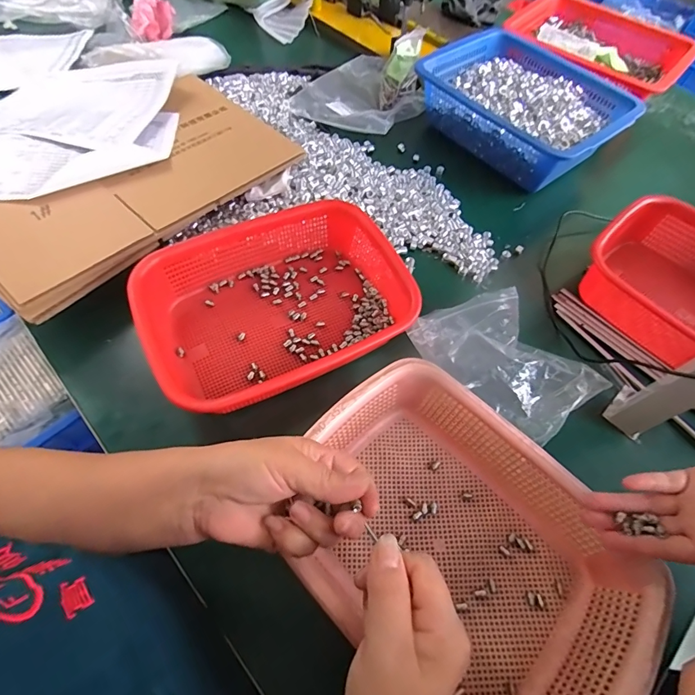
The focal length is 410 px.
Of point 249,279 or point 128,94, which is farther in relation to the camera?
point 128,94

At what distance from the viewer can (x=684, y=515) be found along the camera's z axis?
313mm

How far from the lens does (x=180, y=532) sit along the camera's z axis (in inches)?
10.97

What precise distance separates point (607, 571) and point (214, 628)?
0.348 metres

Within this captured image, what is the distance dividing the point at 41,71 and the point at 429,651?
3.329 ft

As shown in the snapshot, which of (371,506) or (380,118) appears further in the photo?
(380,118)

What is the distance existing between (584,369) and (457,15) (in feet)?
2.957

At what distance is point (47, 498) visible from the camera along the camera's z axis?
0.280 m

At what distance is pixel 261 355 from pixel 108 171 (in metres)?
0.330

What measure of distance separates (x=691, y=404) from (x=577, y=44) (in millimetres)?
748

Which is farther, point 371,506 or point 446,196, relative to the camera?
point 446,196

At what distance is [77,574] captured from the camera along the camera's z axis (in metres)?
0.222

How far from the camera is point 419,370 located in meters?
0.403

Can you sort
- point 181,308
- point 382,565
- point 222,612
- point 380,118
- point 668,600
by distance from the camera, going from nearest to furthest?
1. point 382,565
2. point 668,600
3. point 222,612
4. point 181,308
5. point 380,118

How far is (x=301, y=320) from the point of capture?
50.2 centimetres

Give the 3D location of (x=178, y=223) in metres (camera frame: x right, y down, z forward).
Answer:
(-0.217, -0.159, 0.525)

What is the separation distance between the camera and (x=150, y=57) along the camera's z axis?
0.661m

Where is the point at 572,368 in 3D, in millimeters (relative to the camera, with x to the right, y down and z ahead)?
(254, 24, 462)

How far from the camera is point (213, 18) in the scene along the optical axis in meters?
0.895

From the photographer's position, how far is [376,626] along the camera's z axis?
0.223 metres

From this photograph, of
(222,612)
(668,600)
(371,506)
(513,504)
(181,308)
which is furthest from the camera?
(181,308)

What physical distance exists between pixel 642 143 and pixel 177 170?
849 mm

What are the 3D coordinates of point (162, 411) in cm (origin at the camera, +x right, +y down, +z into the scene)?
(-20.7, 7.2, 45.9)
